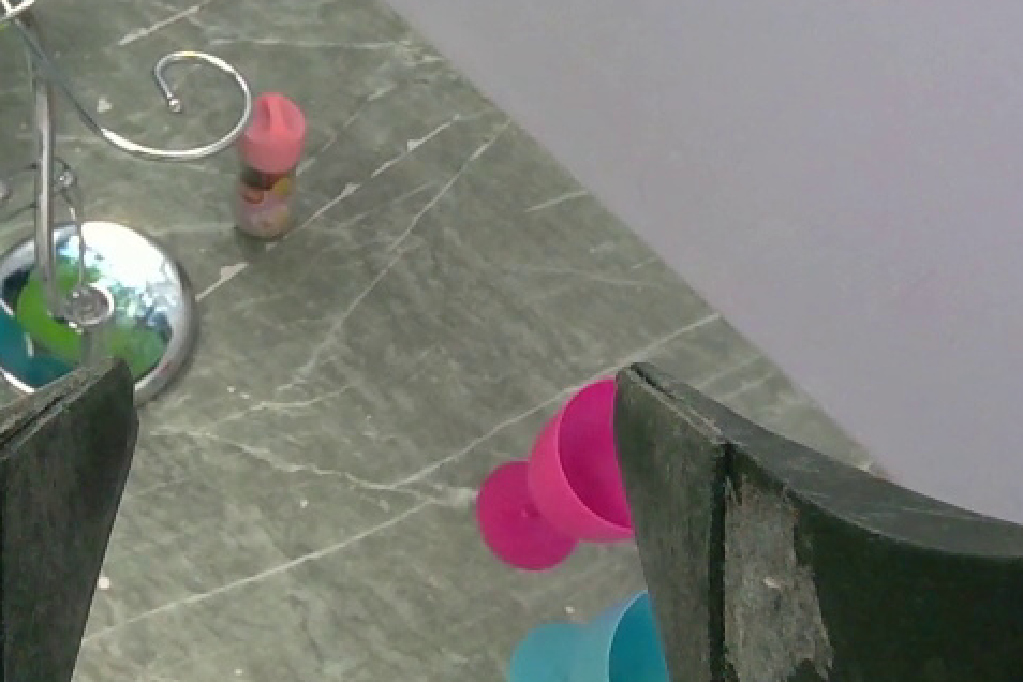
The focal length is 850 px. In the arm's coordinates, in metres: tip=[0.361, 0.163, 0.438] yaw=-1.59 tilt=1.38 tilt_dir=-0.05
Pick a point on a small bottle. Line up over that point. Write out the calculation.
Small bottle: at (273, 140)
Spot straight below the gripper: (269, 621)
Offset right in the image: about -0.026 m
Offset up in the image: about 0.272 m
Image right, in the arm's axes = (cos(yaw), sin(yaw)) = (cos(-1.59), sin(-1.59)) = (-0.019, -1.000)
Image up, in the arm's axes = (-sin(yaw), cos(yaw)) = (1.000, -0.019)
Move = offset right * image right + offset up * image up = -0.026 * (-0.019, -1.000) + 0.272 * (1.000, -0.019) = (0.272, 0.021) m
Goal = tip + move = (0.361, 0.163) + (0.272, 0.021) = (0.633, 0.184) m
Length of the move = sqrt(0.272^2 + 0.021^2) = 0.273 m
Already lined up (within 0.02 m)? 0.273 >= 0.02, so no
